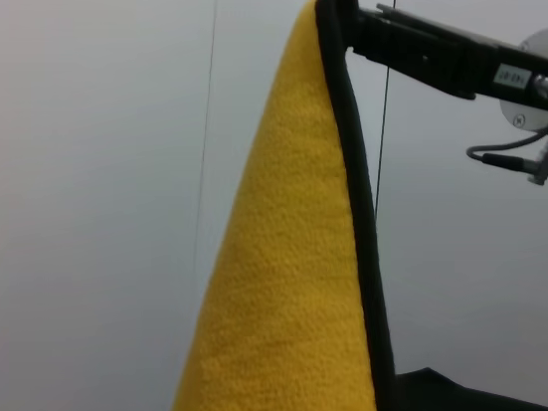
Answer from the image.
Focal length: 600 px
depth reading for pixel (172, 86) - 22 in
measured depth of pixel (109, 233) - 20 in
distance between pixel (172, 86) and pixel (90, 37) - 4 in
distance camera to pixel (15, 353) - 17 in
